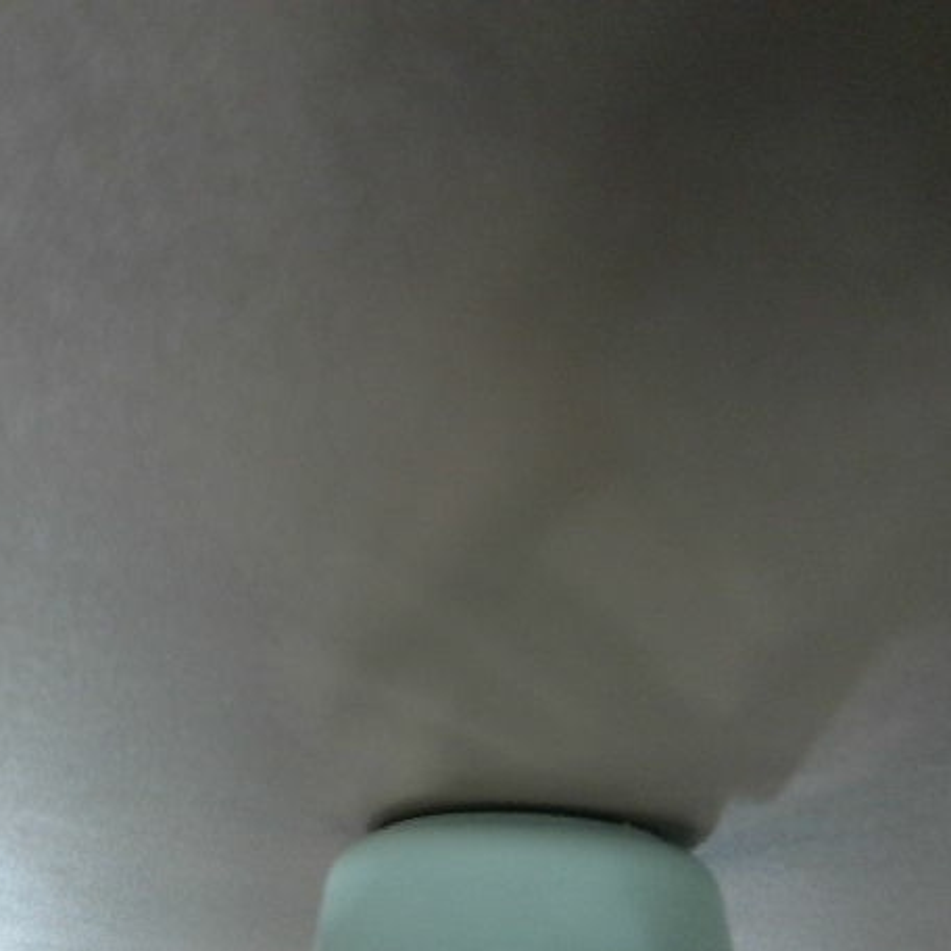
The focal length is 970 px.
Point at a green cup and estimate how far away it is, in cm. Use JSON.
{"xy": [520, 912], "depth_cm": 12.5}
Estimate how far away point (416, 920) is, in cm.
12.7
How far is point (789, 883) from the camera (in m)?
0.16
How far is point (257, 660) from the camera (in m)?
0.10
